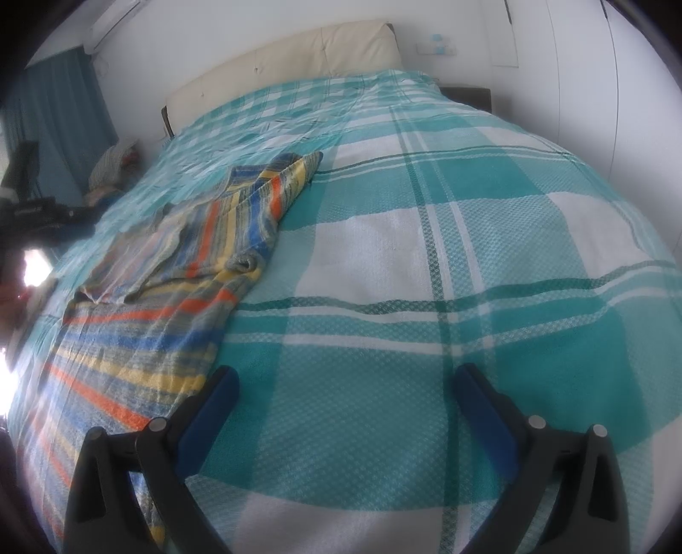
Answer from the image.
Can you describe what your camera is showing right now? A bed with a checked cover and a cream headboard fills the view, with a striped piece of clothing or cloth lying on its left side and two gripper fingers in the foreground.
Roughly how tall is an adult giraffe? About 4.5 to 5.5 metres
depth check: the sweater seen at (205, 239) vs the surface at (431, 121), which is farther The more distant is the surface at (431, 121).
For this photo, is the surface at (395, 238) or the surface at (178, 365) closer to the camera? Closer: the surface at (178, 365)
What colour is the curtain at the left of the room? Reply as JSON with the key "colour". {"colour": "blue"}
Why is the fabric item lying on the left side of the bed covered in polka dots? It isn't polka-dotted; it has stripes.
